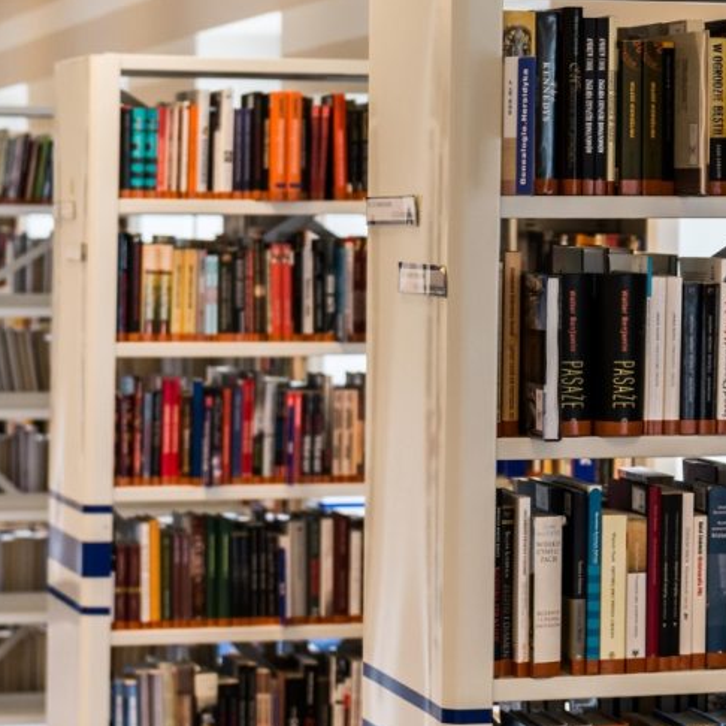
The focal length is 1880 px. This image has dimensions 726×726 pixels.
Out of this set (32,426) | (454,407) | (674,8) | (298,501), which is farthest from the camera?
(32,426)

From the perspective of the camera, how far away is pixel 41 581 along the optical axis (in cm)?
719

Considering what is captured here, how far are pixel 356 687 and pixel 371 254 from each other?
205 cm

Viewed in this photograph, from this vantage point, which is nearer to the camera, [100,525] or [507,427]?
[507,427]

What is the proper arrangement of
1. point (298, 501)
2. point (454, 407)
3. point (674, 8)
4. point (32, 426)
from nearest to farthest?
point (454, 407) → point (674, 8) → point (298, 501) → point (32, 426)

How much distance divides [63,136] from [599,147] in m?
2.42

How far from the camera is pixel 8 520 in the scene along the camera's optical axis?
7039 millimetres

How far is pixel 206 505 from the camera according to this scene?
6.38m

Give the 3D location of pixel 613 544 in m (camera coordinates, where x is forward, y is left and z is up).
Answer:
(2.96, -0.40, -0.29)

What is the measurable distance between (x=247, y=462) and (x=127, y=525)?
37 cm

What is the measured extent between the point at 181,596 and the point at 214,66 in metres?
1.38

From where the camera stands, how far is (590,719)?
308 centimetres

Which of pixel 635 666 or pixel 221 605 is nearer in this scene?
pixel 635 666

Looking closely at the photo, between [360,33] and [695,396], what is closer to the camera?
[695,396]

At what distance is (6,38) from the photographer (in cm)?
1214

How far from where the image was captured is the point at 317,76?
4.97m

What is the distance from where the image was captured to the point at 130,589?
4859 mm

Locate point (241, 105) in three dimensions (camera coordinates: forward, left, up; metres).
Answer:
(4.92, 0.32, 0.67)

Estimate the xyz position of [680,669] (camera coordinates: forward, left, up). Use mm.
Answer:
(3012, -511, -494)

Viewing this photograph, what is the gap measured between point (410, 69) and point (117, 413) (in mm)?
2065

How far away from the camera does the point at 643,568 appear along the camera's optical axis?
2978 millimetres

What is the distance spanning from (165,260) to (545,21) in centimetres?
215

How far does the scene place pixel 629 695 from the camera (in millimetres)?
2976
